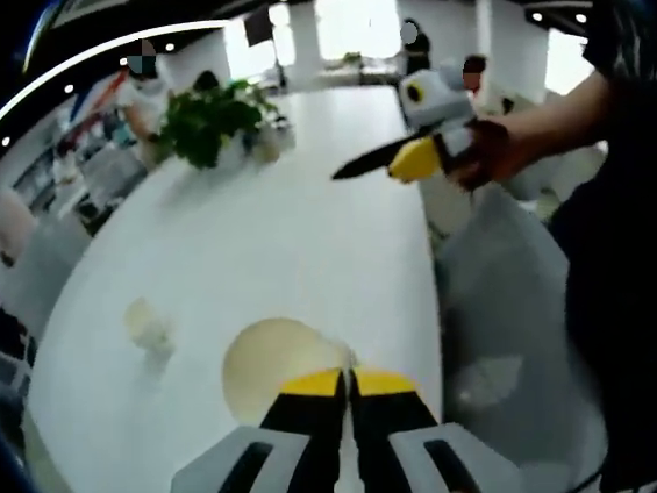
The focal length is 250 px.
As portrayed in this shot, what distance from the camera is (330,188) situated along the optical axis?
0.57m

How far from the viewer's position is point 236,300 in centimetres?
38.2

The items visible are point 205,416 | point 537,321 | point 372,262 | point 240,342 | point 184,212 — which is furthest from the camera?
point 184,212

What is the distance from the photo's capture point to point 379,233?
443mm

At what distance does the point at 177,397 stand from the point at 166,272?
0.28 metres

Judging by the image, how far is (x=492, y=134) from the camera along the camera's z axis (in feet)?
0.64

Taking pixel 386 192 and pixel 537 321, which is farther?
pixel 386 192

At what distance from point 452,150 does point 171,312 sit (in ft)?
1.60

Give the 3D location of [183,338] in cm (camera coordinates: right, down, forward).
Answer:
(-24.5, 14.8, 34.0)

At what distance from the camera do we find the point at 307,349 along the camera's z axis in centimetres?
10.5

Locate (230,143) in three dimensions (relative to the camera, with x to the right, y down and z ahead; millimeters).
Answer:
(-301, -318, 673)

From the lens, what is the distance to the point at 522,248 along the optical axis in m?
0.23

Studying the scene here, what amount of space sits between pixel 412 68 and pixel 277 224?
3.25 meters

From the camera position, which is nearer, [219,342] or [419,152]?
[419,152]

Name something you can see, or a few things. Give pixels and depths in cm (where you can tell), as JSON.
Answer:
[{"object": "cream paper cup", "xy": [275, 359]}, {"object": "white table", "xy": [291, 233], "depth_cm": 47.7}, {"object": "small cup", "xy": [148, 328], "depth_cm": 27.6}]

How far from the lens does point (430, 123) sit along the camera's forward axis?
24.2cm

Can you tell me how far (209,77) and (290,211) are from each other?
2.05 metres

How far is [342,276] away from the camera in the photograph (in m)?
0.39
